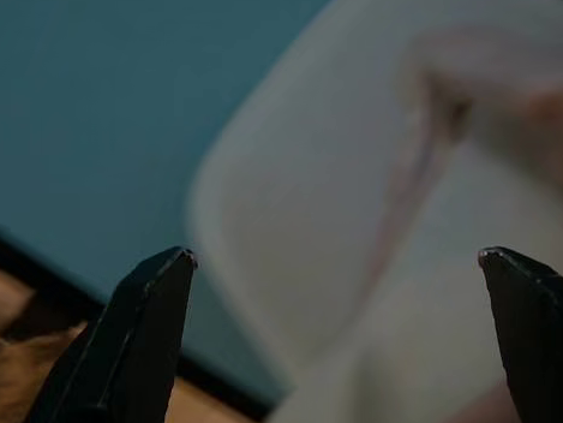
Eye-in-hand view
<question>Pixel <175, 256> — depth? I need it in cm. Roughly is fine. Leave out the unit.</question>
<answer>10</answer>
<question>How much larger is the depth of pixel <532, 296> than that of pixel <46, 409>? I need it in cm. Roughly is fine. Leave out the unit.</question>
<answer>2</answer>
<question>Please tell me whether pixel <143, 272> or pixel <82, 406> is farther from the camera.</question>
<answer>pixel <143, 272></answer>
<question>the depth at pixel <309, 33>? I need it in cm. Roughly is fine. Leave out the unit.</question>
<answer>38</answer>
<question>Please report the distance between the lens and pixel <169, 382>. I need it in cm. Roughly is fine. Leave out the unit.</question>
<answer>10</answer>
